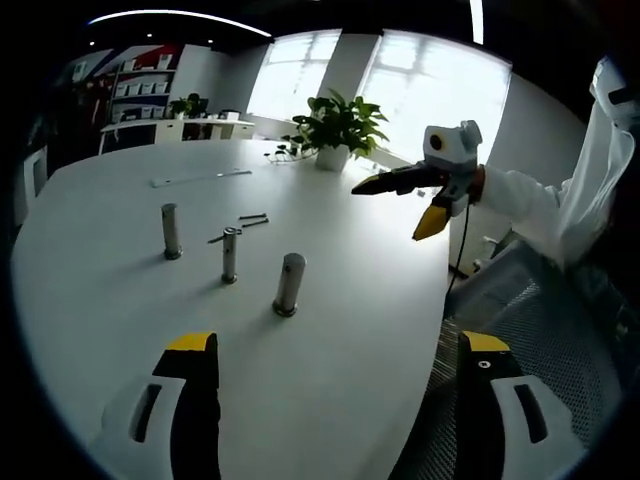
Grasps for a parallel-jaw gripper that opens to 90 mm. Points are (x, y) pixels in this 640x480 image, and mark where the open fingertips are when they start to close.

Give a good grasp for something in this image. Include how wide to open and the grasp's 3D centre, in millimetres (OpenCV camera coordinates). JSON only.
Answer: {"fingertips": [[152, 237], [189, 224]], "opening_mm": 53, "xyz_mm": [-188, -16, 193]}

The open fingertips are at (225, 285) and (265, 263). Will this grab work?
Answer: No

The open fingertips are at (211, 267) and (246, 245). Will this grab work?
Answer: Yes

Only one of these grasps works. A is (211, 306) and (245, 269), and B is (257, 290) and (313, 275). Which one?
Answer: B

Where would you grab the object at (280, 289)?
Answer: [[264, 267], [318, 301]]

